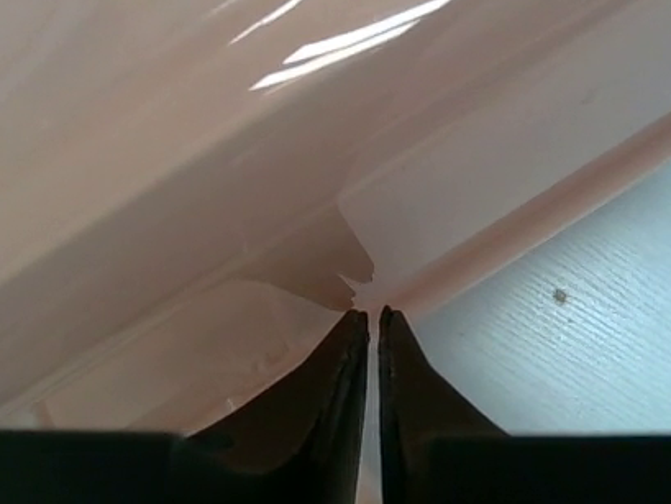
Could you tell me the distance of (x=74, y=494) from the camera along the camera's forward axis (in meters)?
0.033

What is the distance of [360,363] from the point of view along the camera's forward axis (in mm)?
108

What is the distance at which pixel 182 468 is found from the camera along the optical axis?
0.034m

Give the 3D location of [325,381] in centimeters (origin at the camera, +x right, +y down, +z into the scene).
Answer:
(-0.1, 2.0, 10.1)

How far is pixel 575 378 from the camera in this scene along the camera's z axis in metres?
0.263

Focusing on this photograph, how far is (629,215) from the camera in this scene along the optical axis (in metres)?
0.266

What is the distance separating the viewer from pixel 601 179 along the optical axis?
0.185m

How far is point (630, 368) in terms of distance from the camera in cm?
25.8

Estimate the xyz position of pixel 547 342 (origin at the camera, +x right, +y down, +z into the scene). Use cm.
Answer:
(9.1, 3.9, 26.7)

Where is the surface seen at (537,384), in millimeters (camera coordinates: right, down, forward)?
(86, 57, 267)

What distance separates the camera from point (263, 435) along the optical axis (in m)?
0.079

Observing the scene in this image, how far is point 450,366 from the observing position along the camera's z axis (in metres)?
0.275

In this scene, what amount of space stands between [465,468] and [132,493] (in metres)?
0.017

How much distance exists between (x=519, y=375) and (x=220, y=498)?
0.247 m
